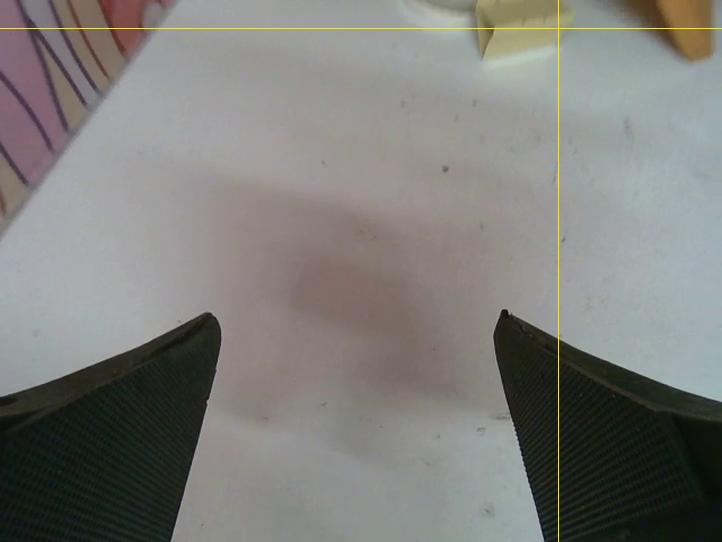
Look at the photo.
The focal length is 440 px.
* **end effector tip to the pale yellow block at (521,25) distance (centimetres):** 22.2
